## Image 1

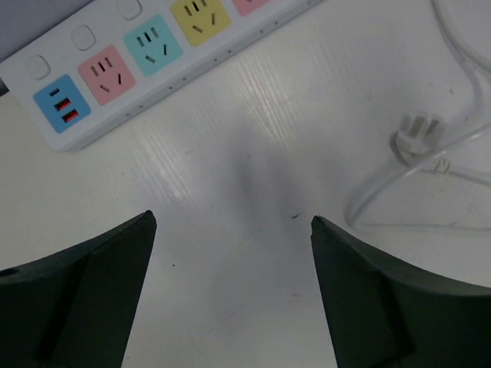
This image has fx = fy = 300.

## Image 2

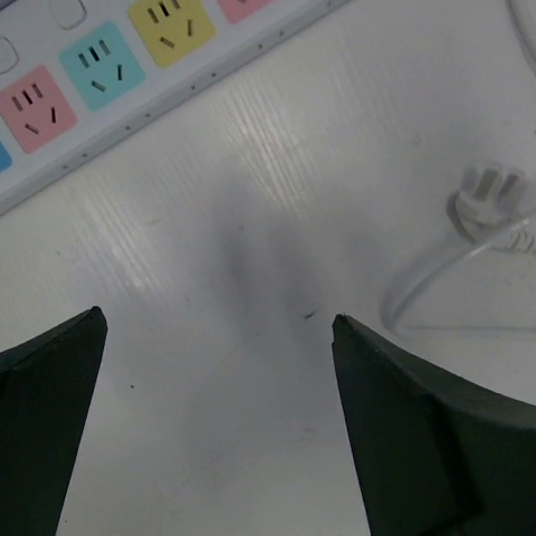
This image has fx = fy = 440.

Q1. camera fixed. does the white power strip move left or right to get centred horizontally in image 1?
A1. right

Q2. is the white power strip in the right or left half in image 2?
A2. left

